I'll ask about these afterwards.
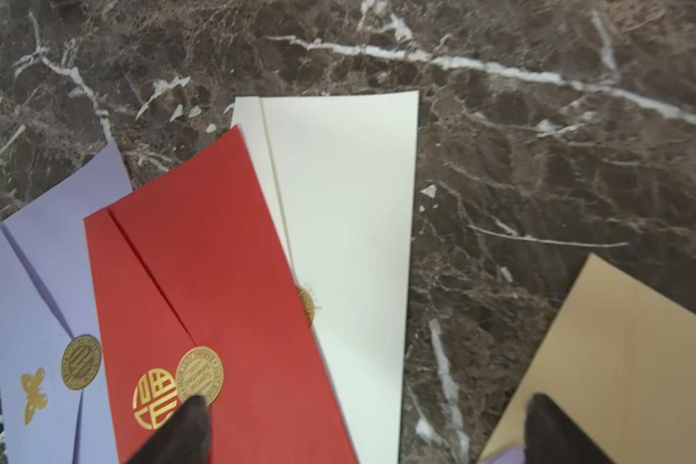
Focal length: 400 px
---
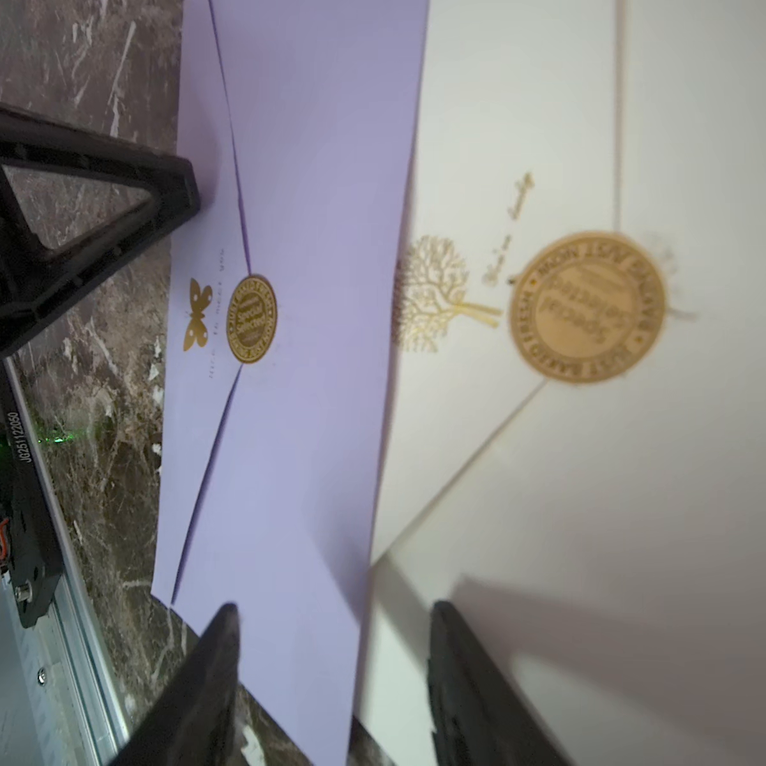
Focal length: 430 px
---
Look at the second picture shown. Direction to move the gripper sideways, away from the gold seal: left.
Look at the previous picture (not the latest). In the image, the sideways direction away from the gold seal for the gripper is right.
